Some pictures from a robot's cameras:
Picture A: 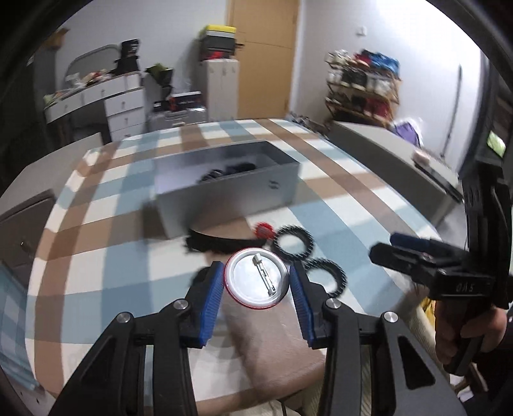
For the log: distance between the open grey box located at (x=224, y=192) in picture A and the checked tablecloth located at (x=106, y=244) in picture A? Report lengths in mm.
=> 172 mm.
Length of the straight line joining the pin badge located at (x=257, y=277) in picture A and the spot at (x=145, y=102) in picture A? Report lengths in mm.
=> 1774 mm.
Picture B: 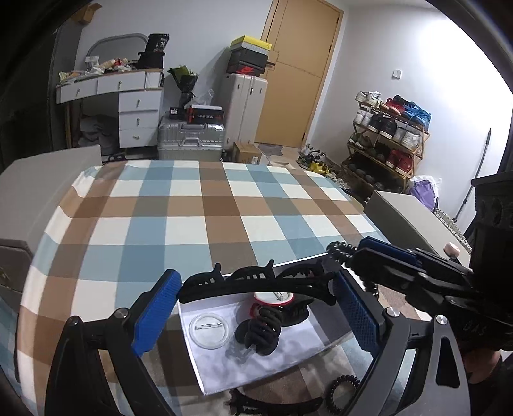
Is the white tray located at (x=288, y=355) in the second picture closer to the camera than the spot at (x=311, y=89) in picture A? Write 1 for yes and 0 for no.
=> 1
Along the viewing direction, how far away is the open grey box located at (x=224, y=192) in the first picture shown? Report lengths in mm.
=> 214 mm.
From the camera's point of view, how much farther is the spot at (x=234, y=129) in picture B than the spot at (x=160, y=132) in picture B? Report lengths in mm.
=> 357 mm.
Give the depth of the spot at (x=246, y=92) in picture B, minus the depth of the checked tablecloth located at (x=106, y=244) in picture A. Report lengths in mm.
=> 1104 mm.
